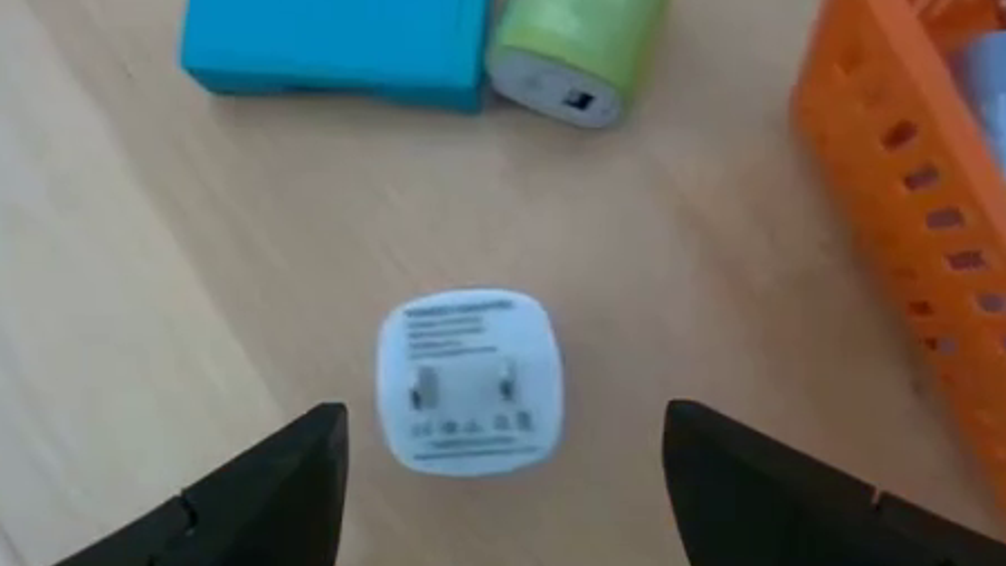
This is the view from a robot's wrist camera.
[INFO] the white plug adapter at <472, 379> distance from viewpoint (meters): 0.117
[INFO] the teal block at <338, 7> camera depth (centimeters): 14.5
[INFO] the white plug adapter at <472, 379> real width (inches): 1.2
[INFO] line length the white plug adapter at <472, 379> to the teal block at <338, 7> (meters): 0.081
